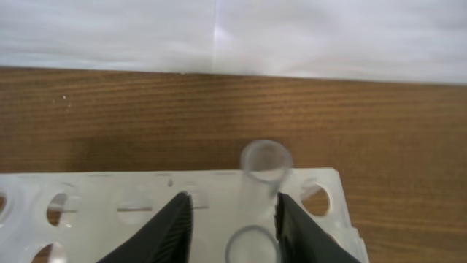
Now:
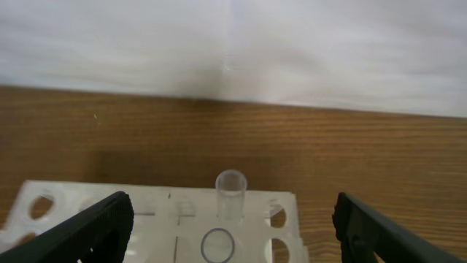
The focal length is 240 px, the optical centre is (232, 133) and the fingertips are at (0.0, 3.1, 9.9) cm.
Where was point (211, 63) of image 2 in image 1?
[200, 25]
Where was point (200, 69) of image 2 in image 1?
[187, 33]
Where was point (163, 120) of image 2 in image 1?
[146, 98]
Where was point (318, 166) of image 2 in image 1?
[333, 146]
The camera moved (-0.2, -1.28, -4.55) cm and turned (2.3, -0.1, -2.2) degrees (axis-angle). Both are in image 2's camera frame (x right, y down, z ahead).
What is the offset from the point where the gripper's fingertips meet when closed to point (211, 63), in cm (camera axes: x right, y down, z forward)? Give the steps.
Same point in image 1: (200, 25)
Lens distortion: small
With the camera's turn undone = (200, 25) rotated by (-2.3, 0.1, 2.2) degrees = (205, 35)
Parallax in y = 35 − 63 = -28 px
Pixels from centre = 35 − 133 = -98 px
Depth = (focal length × move down − pixels from centre × move ahead) ÷ parallax = (240 × (-1.28) − (-98) × (-4.55)) ÷ (-28) = (-307.2 − 445.9) ÷ (-28) = -753.1 ÷ (-28) = 26.9 cm
Right of the camera = (x − centre x) × depth ÷ focal length = (211 − 232) × 26.9 ÷ 240 = -2.4 cm
Down from the camera = (y − centre y) × depth ÷ focal length = (63 − 133) × 26.9 ÷ 240 = -7.8 cm
From the fingertips = (right, down, depth) − fingertips = (-2.4, -7.8, 26.9) − (0.0, 3.1, 9.9) = (-2.4, -10.9, 17.0) cm
If I closed now, would that point be between the fingertips? no
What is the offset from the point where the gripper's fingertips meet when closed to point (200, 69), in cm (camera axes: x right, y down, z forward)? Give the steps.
Same point in image 1: (187, 33)
Lens distortion: small
With the camera's turn undone = (187, 33) rotated by (-2.3, 0.1, 2.2) degrees = (192, 43)
Parallax in y = 43 − 69 = -26 px
Pixels from centre = 43 − 133 = -90 px
Depth = (focal length × move down − pixels from centre × move ahead) ÷ parallax = (240 × (-1.28) − (-90) × (-4.55)) ÷ (-26) = (-307.2 − 409.5) ÷ (-26) = -716.7 ÷ (-26) = 27.6 cm
Right of the camera = (x − centre x) × depth ÷ focal length = (200 − 232) × 27.6 ÷ 240 = -3.7 cm
Down from the camera = (y − centre y) × depth ÷ focal length = (69 − 133) × 27.6 ÷ 240 = -7.4 cm
From the fingertips = (right, down, depth) − fingertips = (-3.7, -7.4, 27.6) − (0.0, 3.1, 9.9) = (-3.7, -10.5, 17.7) cm
If I closed now, would that point be between the fingertips? no
